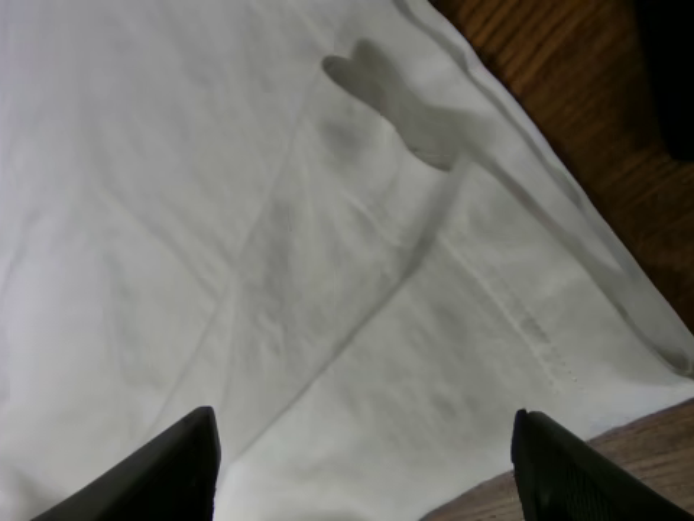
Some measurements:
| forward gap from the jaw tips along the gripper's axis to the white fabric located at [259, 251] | 94 mm |
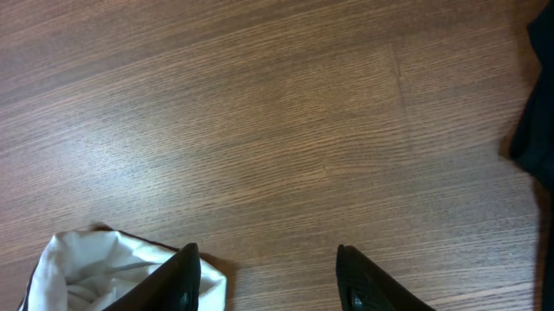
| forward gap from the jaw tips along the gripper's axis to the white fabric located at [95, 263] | 127 mm |
